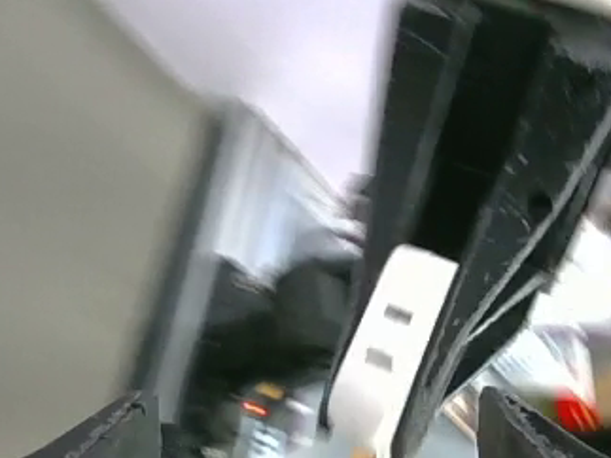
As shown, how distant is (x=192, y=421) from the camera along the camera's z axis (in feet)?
1.786

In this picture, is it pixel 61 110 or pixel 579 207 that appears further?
pixel 61 110

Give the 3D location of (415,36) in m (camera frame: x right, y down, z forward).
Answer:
(0.030, -0.051, 0.205)

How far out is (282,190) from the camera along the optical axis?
796 mm

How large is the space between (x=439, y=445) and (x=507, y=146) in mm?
710

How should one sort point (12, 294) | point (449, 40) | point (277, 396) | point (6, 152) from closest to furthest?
point (449, 40)
point (12, 294)
point (6, 152)
point (277, 396)

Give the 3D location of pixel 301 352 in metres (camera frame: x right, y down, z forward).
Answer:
(-0.003, 0.087, 0.515)

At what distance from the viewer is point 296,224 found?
79.3 centimetres

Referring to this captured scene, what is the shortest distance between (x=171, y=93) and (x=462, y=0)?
531 mm

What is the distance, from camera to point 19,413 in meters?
0.442

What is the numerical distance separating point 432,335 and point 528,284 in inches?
1.40

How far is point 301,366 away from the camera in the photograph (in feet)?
1.714

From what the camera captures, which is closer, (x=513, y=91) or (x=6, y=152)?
(x=513, y=91)

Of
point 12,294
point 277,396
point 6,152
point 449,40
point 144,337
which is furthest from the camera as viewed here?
point 277,396

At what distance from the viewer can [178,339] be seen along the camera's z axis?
22.50 inches

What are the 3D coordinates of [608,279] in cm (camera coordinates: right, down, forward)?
(22.5, 3.7, 54.5)

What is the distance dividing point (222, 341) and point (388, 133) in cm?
39.5

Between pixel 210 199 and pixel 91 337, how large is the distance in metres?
0.218

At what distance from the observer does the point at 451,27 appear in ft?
0.666

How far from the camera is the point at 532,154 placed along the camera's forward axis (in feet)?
0.652

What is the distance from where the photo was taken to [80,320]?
511 millimetres

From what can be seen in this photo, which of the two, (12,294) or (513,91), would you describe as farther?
(12,294)

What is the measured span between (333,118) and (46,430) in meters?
0.480
